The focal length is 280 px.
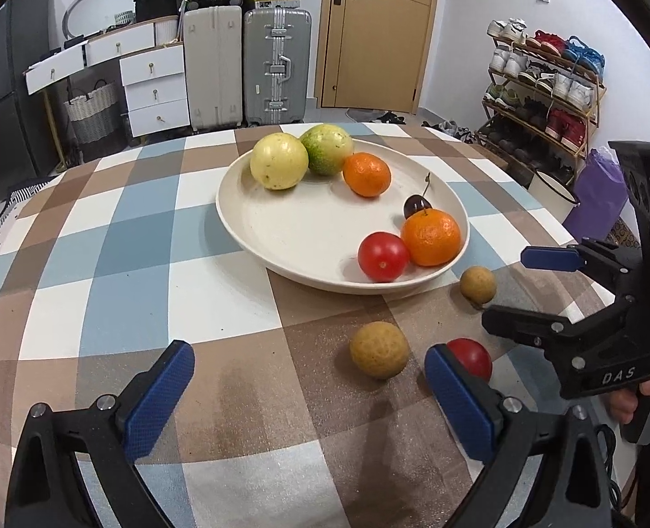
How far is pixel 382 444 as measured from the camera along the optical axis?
5.31 inches

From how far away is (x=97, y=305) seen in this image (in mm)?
166

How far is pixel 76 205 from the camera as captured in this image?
0.807 ft

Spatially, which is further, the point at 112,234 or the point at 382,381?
the point at 112,234

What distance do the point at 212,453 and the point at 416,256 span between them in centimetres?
19.8

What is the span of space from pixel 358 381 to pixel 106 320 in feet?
0.609

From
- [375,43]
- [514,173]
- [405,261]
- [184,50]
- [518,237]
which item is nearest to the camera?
[405,261]

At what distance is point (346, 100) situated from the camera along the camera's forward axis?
7.290 ft

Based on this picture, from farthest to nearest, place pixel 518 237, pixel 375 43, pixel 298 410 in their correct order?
pixel 375 43, pixel 518 237, pixel 298 410

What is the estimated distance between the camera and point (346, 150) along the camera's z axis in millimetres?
285

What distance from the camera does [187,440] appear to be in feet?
0.387

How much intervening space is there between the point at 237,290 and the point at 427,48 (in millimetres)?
2906

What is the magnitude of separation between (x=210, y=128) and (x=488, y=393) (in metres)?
1.928

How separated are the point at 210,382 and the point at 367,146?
1.031 feet

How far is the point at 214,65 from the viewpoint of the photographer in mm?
1261

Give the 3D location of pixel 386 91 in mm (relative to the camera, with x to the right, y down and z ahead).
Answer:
(598, -1617, 2243)

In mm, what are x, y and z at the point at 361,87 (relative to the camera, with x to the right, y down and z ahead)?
(356, -1590, 2162)

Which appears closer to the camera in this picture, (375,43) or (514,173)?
(514,173)

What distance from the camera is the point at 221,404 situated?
0.453 ft

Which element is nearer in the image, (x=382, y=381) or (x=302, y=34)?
(x=382, y=381)

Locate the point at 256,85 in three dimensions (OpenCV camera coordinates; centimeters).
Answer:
(-39.5, -106.8, 139.5)

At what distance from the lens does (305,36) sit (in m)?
1.221

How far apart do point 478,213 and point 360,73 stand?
237.0 centimetres
